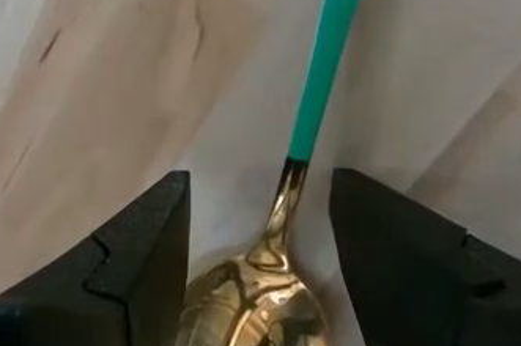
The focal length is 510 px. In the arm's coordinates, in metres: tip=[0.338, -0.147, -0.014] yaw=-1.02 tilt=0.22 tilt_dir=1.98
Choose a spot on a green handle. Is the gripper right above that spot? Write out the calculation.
Green handle: pixel (342, 0)
Where the gripper would land: (264, 189)
Gap right in the picture ~ 0.013 m
Gap up in the picture ~ 0.041 m
Picture right, in the arm's axes = (cos(yaw), sin(yaw)) = (cos(-1.02), sin(-1.02)) = (0.523, -0.852)
Picture up, in the arm's axes = (-sin(yaw), cos(yaw)) = (0.852, 0.523)
Move = gap right * picture right + gap up * picture up = 0.013 * (0.523, -0.852) + 0.041 * (0.852, 0.523) = (0.042, 0.010) m
New position = tip + move = (0.338, -0.147) + (0.042, 0.010) = (0.380, -0.137) m
Length of the move = sqrt(0.042**2 + 0.010**2) = 0.043 m
Lined up (within 0.02 m)? 0.043 >= 0.02, so no
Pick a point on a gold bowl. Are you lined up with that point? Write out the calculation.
Gold bowl: pixel (251, 316)
Where the gripper would land: (264, 189)
Gap right in the picture ~ -0.001 m
Gap up in the picture ~ -0.027 m
Picture right, in the arm's axes = (cos(yaw), sin(yaw)) = (cos(-1.02), sin(-1.02)) = (0.523, -0.852)
Picture up, in the arm's axes = (-sin(yaw), cos(yaw)) = (0.852, 0.523)
Move = gap right * picture right + gap up * picture up = -0.001 * (0.523, -0.852) + (-0.027) * (0.852, 0.523) = (-0.024, -0.013) m
New position = tip + move = (0.338, -0.147) + (-0.024, -0.013) = (0.314, -0.160) m
Length of the move = sqrt((-0.024)**2 + (-0.013)**2) = 0.027 m
Lined up (within 0.02 m)? 0.027 >= 0.02, so no
